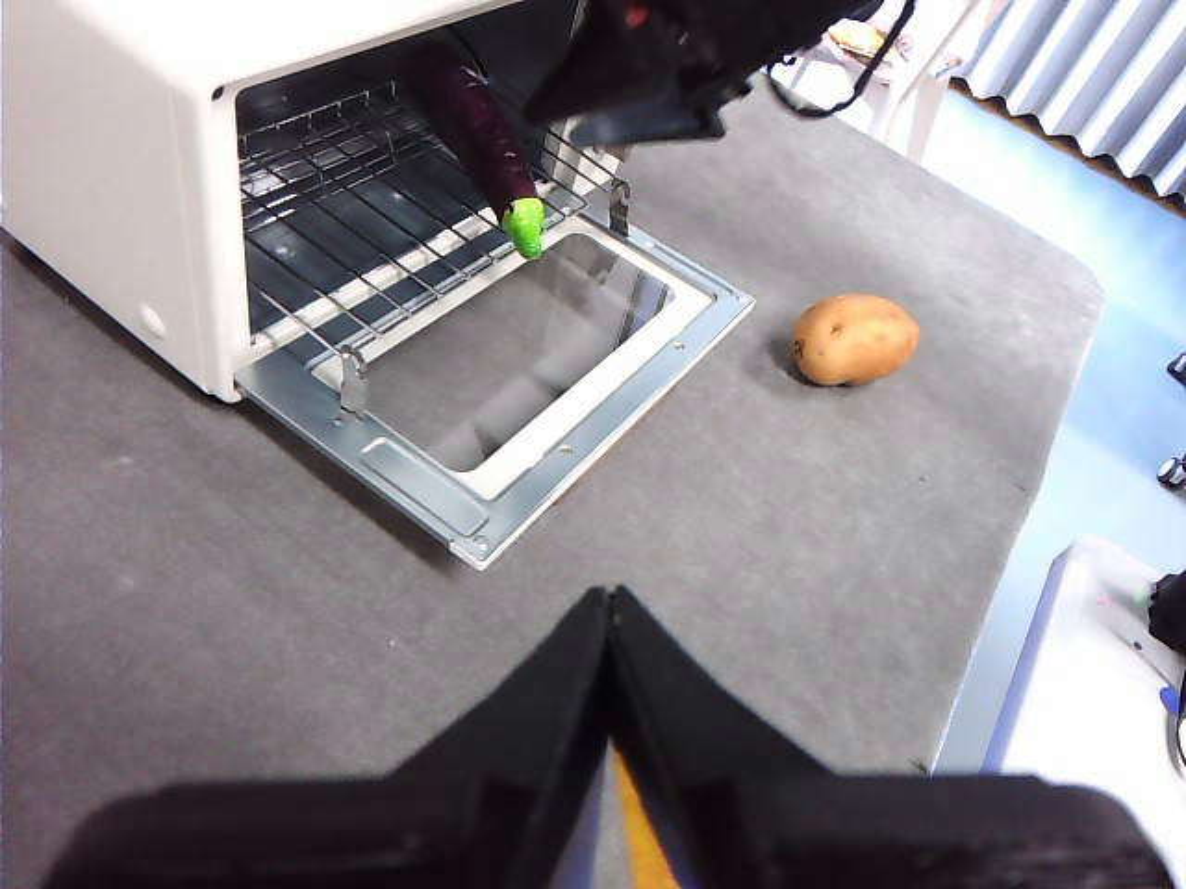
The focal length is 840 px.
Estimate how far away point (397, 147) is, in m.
0.60
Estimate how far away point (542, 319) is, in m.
0.57
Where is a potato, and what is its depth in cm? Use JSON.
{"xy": [855, 338], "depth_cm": 57.0}
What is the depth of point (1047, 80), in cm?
294.3
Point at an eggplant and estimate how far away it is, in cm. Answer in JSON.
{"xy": [441, 84], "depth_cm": 47.4}
